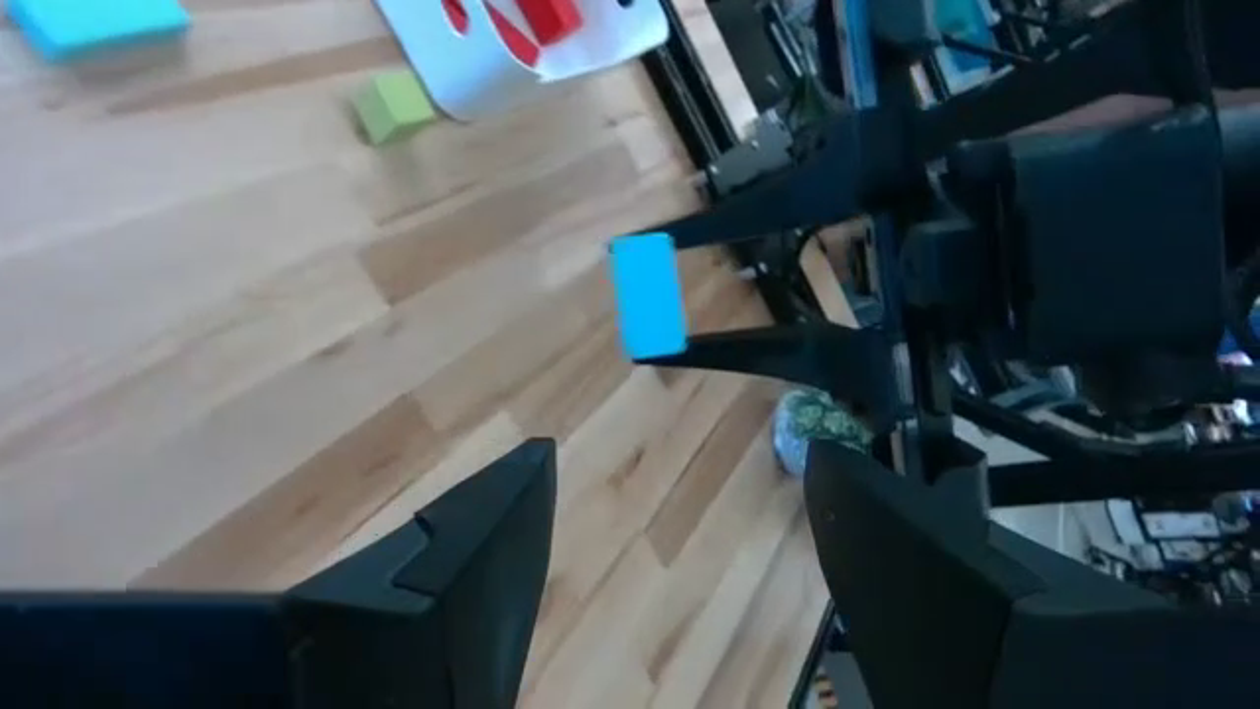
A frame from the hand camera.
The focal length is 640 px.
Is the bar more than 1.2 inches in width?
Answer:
no
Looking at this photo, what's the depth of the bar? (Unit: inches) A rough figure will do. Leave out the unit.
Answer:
6
